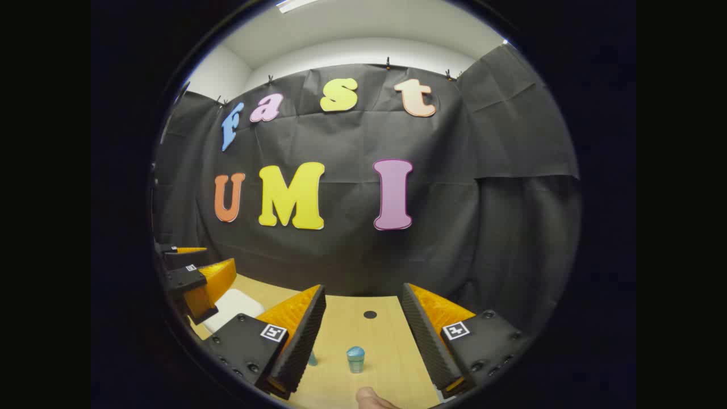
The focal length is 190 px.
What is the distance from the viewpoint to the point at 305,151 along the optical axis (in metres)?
0.729

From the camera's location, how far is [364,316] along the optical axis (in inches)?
27.44

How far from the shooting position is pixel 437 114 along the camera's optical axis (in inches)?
27.74

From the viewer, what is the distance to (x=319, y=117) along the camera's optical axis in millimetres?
708

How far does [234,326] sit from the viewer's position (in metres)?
0.062

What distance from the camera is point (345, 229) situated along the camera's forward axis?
765mm

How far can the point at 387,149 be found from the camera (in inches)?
28.80

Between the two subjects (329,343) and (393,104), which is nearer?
(329,343)

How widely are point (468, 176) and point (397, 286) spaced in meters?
0.689

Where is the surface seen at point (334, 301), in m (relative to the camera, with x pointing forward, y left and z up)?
(0.790, 0.132, -0.426)

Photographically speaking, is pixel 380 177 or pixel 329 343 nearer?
pixel 329 343

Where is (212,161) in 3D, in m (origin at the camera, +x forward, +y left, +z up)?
(0.775, 0.886, 0.401)

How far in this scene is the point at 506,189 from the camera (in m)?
0.652

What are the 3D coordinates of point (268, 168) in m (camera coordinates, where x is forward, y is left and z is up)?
(0.736, 0.425, 0.269)

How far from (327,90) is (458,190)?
84.3 cm

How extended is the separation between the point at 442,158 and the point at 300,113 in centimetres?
71.1

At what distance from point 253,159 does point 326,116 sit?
41.9 centimetres

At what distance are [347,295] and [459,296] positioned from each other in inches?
25.06

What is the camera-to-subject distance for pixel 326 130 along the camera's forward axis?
2.364ft

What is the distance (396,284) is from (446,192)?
535 mm

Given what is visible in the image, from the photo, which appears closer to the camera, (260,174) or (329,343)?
(329,343)
